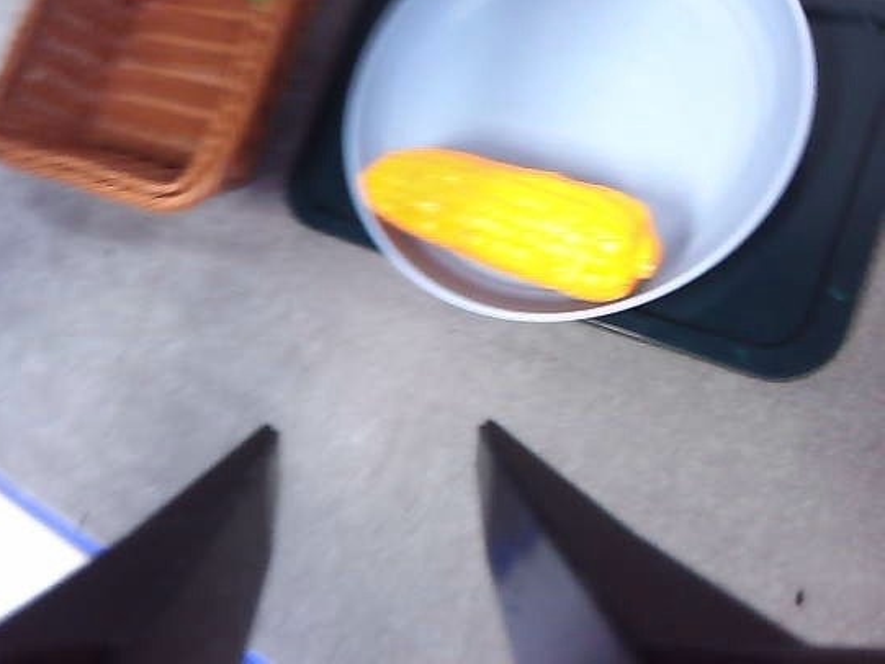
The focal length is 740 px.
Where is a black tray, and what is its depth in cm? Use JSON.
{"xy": [771, 313], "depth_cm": 28.7}
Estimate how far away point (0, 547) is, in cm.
42.3
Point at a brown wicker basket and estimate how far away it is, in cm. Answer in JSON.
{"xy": [126, 100], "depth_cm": 46.9}
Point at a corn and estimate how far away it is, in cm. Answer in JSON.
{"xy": [581, 239], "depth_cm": 27.7}
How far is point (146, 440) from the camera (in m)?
0.403
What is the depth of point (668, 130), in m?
0.321
